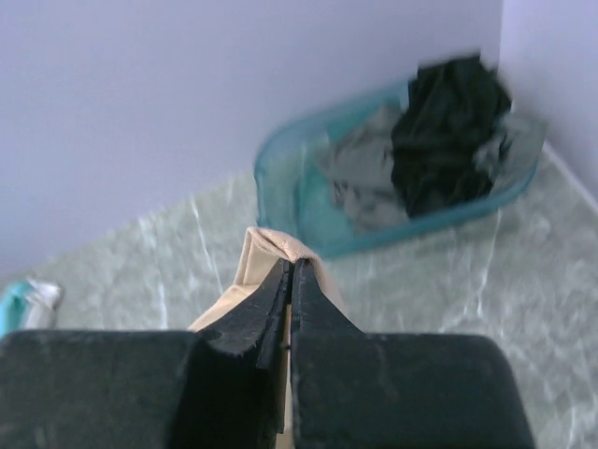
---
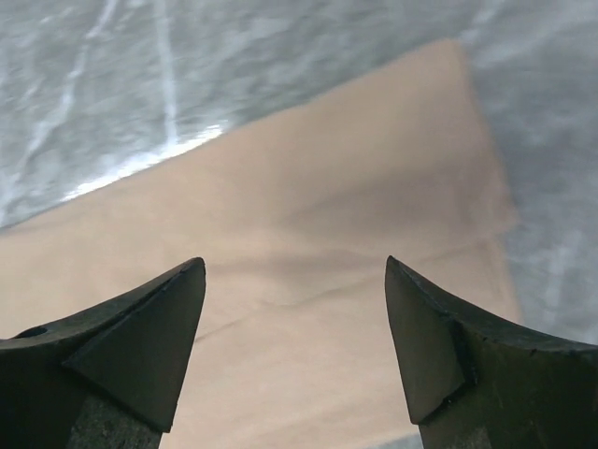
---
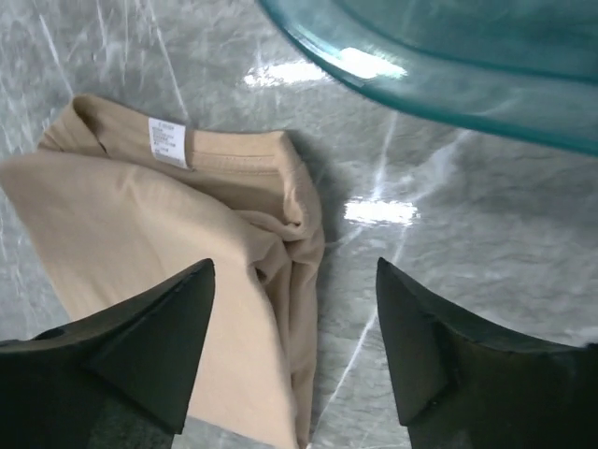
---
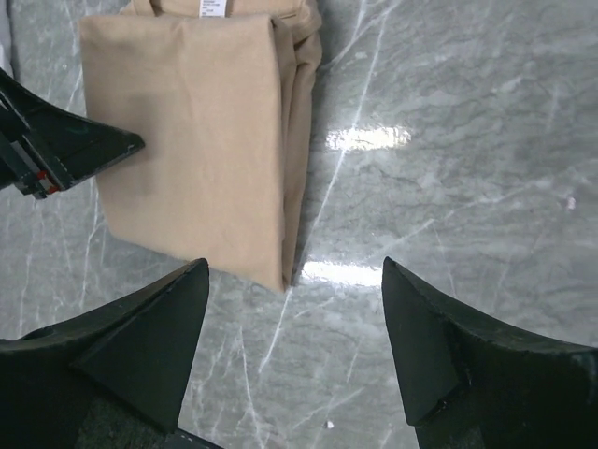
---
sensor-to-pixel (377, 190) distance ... 28.3 centimetres.
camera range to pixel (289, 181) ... 30.0 centimetres.
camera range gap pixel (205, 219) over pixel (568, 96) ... 11.0 centimetres.
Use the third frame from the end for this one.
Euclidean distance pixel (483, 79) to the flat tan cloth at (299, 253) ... 13.9 centimetres.
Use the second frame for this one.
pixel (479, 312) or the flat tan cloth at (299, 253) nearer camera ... Pixel (479, 312).
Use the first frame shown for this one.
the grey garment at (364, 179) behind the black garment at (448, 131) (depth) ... 8.9 centimetres.
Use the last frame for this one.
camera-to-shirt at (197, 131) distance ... 32.5 centimetres.
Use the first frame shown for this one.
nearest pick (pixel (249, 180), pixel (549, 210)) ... Pixel (549, 210).
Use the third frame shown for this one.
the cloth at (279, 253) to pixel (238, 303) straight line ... 3.8 centimetres.
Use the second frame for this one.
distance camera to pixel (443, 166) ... 20.6 centimetres.
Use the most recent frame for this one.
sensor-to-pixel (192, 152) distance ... 33.0 centimetres.
